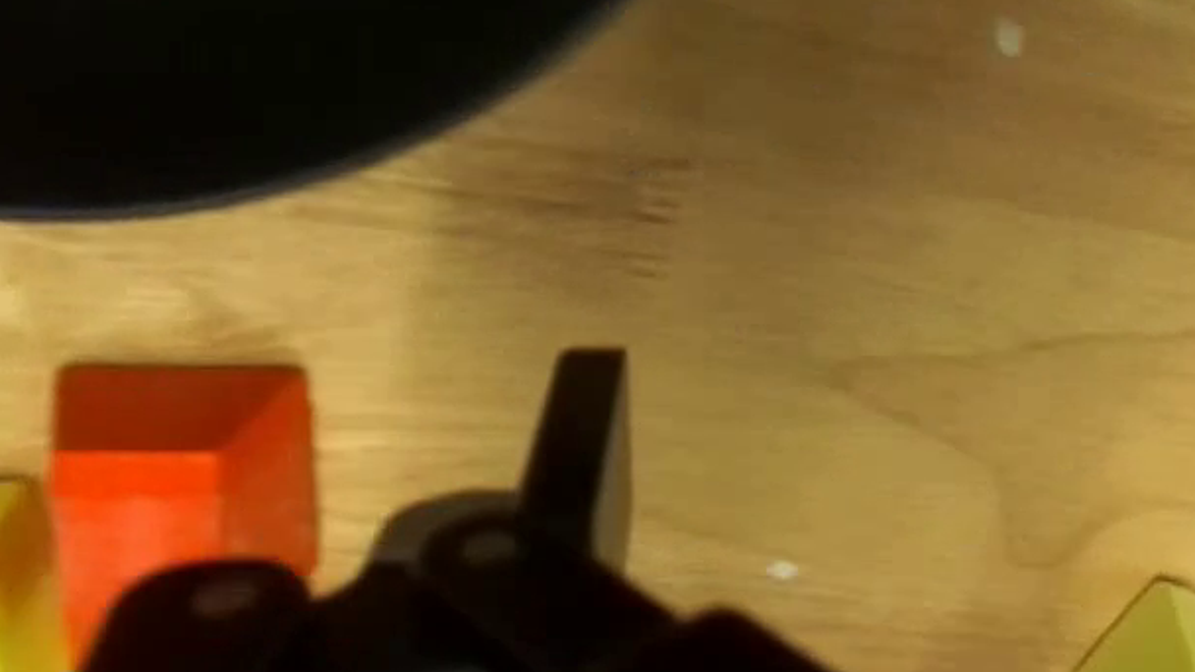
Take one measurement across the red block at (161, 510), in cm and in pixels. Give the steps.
Physical span ≈ 4.3 cm
Endpoints: (53, 516), (316, 502)
Span in pixels = sqrt((316 - 53)^2 + (516 - 502)^2) = 263 px
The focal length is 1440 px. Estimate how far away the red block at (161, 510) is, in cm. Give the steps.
Depth = focal length * physical span / span in pixels = 1440 * 4.3 / 263 = 23.5 cm
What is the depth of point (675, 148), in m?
0.23
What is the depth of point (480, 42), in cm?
16.6
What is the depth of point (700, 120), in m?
0.23
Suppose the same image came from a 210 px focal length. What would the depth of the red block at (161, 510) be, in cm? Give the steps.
Depth = focal length * physical span / span in pixels = 210 * 4.3 / 263 = 3.4 cm
